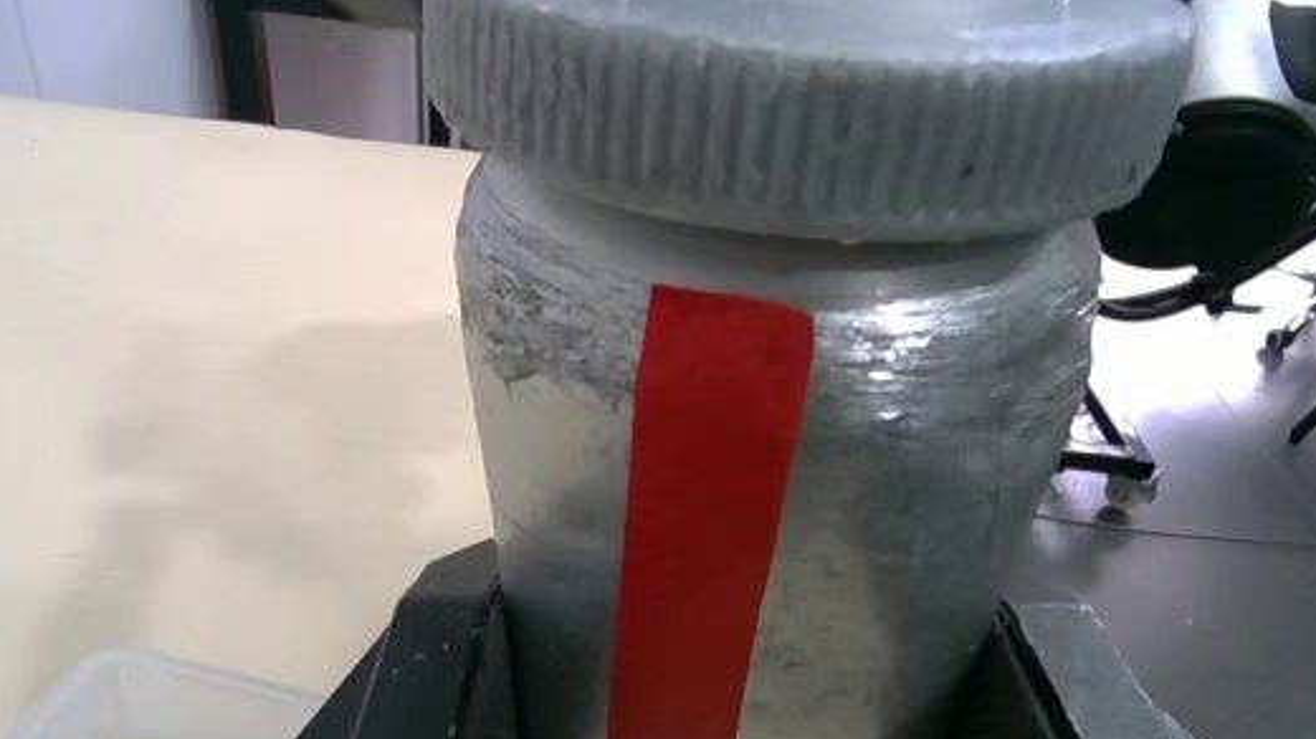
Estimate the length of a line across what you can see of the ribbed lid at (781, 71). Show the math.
Actual size ~ 4.7 cm
Edge pixels: (425, 40), (1176, 107)
Size in pixels = sqrt((1176 - 425)**2 + (107 - 40)**2) = 754 px
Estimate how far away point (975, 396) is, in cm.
6.1
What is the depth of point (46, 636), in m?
0.28
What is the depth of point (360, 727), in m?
0.07
